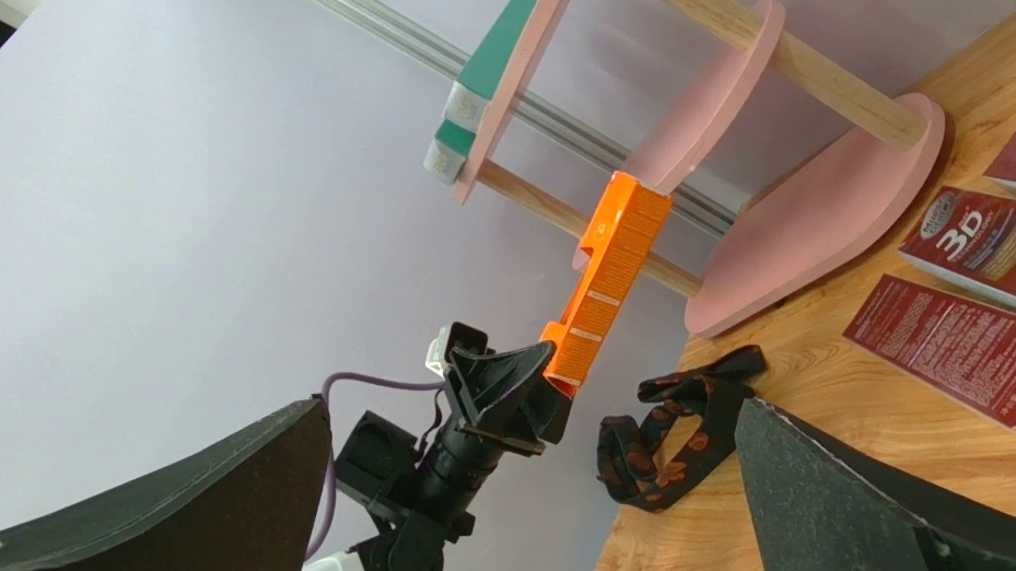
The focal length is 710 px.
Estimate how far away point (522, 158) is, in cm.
102.1
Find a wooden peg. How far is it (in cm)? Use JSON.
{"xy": [713, 6], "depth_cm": 56.4}
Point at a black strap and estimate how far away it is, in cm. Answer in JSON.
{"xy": [703, 392], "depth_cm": 72.2}
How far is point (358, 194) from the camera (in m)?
0.938
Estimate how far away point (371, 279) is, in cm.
92.1
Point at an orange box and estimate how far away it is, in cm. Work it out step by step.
Pixel: (631, 213)
Endpoints: (549, 378), (644, 188)
Apparent span = √((644 − 549)² + (378 − 188)²) = 212 px
Physical span ≈ 15.6 cm
Depth = focal length × physical span / apparent span = 710 × 15.6 / 212 = 52.2 cm
